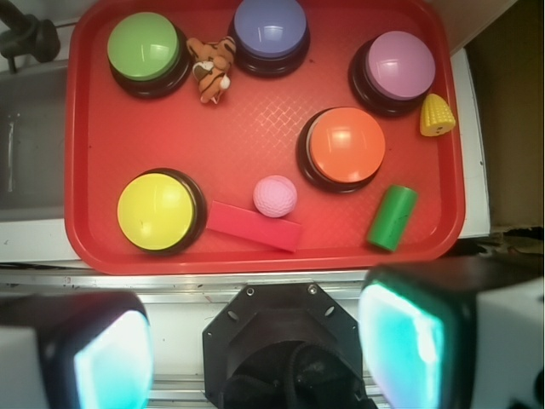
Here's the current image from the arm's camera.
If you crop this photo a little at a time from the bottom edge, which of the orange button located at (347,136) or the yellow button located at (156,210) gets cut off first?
the yellow button
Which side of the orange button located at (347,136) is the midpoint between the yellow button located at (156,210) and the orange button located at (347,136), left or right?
left
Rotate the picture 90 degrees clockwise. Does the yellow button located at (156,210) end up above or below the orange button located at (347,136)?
above
